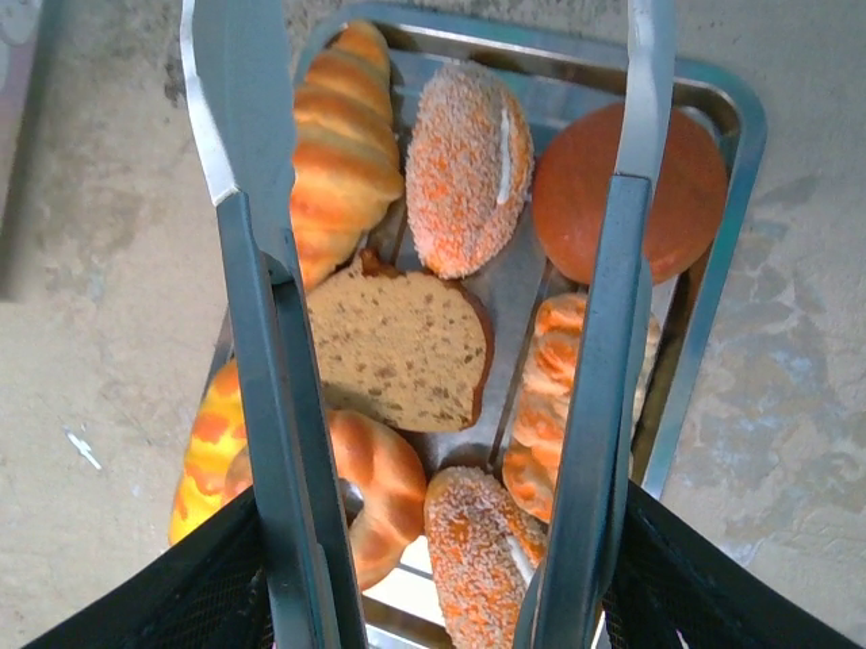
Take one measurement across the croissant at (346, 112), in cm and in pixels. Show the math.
Actual size ≈ 13.0 cm
Opposite edges: (346, 27), (346, 258)
Apparent size = 258 − 27 = 231 px
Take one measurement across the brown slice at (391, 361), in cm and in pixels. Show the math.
Actual size ≈ 8.1 cm
Opposite edges: (373, 418), (420, 272)
Apparent size = √((420 − 373)² + (418 − 272)²) = 153 px
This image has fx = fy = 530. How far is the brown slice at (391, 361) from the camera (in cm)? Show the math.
Distance from the camera = focal length × actual size ÷ apparent size = 530 × 8.1 ÷ 153 = 28.1 cm
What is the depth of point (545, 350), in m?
0.25
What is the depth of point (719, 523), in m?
0.27
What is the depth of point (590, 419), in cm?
7.7
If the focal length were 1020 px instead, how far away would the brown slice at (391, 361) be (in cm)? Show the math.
Distance from the camera = focal length × actual size ÷ apparent size = 1020 × 8.1 ÷ 153 = 54.0 cm
